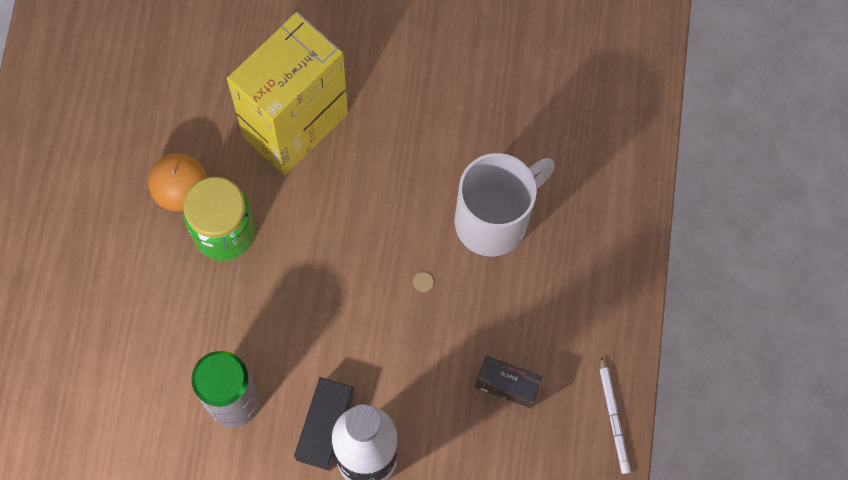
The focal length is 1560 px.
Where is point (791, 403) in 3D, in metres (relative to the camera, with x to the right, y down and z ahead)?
(0.528, 0.235, 2.239)

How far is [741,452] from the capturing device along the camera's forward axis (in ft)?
7.278

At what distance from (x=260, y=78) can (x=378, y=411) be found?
0.337m

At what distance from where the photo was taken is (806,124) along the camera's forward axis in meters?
2.355

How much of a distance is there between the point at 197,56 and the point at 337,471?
47.2 cm

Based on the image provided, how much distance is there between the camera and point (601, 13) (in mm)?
1701

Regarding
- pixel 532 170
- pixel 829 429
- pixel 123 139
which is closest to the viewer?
pixel 532 170

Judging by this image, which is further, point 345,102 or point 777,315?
point 777,315

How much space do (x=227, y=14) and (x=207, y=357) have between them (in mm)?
427

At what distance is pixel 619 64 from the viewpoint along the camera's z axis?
168.5 cm

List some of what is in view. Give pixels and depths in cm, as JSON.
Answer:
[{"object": "jar", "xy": [218, 218], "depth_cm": 152.8}, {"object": "coin", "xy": [423, 282], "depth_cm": 161.3}]

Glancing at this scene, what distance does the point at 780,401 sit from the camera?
223.9 cm

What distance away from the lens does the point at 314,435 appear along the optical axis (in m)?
1.530

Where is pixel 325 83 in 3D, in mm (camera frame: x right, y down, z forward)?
(-96, -153, 1525)

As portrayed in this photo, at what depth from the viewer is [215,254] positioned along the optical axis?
1587 millimetres

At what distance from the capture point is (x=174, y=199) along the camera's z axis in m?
1.586

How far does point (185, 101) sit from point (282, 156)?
149 millimetres

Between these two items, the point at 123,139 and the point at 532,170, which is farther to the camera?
the point at 123,139
